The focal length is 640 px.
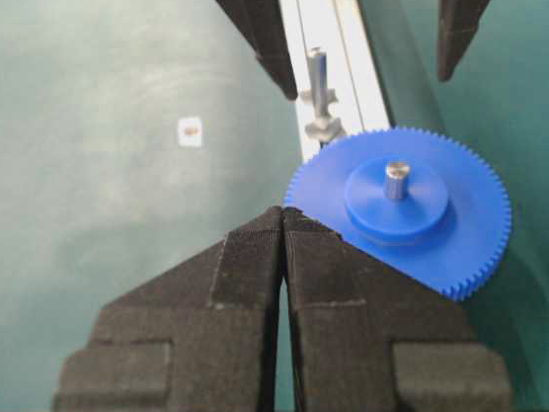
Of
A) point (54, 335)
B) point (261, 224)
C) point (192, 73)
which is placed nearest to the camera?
point (261, 224)

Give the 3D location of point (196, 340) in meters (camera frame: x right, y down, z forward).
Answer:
(-0.010, 0.018, 0.086)

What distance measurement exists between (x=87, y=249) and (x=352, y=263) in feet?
1.116

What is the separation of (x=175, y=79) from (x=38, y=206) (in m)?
0.153

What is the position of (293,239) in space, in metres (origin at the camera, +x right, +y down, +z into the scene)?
(0.004, 0.007, 0.128)

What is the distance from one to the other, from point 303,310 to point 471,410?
1.13 inches

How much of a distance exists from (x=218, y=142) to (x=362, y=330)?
39.3cm

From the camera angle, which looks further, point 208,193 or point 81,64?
point 81,64

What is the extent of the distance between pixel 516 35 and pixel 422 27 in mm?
75

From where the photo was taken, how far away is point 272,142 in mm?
465

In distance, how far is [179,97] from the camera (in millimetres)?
511

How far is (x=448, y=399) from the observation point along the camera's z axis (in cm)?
7.8

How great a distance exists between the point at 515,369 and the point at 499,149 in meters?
0.163

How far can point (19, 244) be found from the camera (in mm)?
435

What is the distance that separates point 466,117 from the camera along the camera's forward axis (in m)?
0.459

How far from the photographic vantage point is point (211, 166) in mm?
457

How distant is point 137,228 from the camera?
42.9 centimetres

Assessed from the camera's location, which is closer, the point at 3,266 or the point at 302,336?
the point at 302,336

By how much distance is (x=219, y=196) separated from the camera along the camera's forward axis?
438 millimetres

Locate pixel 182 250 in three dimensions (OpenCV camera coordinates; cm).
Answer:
(-5.9, 2.9, 41.2)

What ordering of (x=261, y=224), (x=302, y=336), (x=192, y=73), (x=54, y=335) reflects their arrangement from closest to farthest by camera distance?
(x=302, y=336) < (x=261, y=224) < (x=54, y=335) < (x=192, y=73)

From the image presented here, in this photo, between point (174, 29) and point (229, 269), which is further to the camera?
point (174, 29)

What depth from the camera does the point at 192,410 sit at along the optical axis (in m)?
0.078
